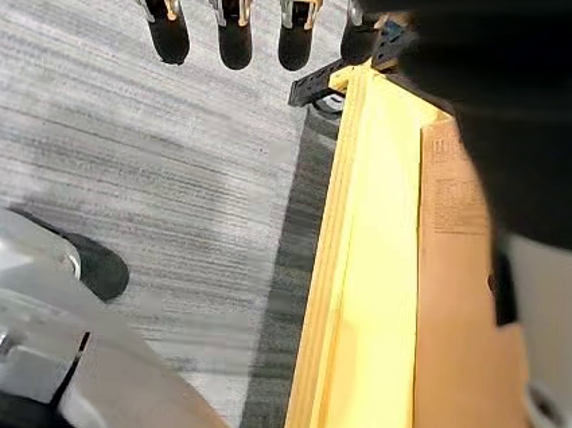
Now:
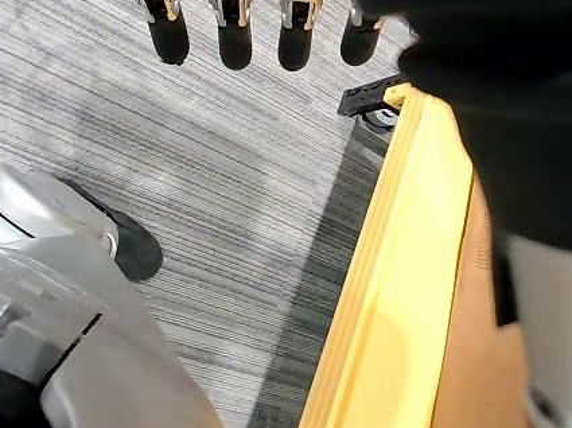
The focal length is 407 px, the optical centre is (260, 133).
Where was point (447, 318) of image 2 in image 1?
[414, 286]
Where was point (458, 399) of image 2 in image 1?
[434, 361]
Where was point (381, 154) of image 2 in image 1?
[335, 140]
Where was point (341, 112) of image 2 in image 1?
[291, 103]
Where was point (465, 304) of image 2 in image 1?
[428, 270]
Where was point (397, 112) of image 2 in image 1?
[343, 97]
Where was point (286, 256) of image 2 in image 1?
[256, 252]
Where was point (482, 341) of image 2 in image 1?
[448, 302]
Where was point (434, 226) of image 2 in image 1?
[390, 200]
